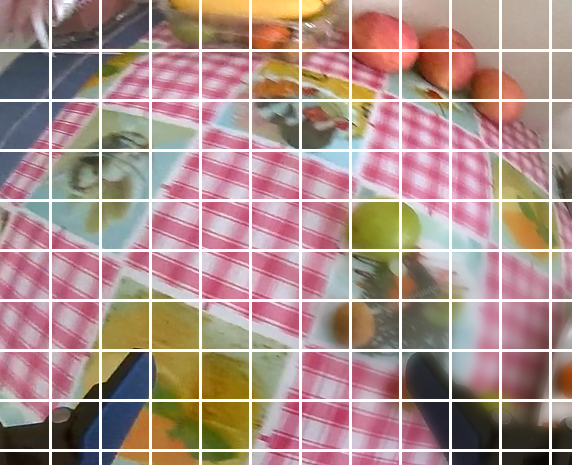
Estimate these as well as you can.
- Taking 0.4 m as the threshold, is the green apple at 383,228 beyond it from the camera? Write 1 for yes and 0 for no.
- 0
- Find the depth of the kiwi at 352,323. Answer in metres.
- Roughly 0.154 m from the viewpoint.
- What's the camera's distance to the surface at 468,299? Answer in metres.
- Roughly 0.189 m from the viewpoint.
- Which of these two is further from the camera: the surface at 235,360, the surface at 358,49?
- My answer is the surface at 358,49.
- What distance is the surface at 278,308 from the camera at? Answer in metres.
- I'd estimate 0.172 m.
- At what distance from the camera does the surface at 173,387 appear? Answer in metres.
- The camera is 0.145 m from the surface at 173,387.
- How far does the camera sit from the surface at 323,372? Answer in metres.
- I'd estimate 0.159 m.
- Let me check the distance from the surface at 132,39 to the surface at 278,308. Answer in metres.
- Close to 0.369 m.
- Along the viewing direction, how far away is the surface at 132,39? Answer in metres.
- It's roughly 0.289 m from the lens.
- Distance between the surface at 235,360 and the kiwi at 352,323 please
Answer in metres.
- 0.068 m or so.
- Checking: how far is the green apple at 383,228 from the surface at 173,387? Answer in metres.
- approx 0.151 m
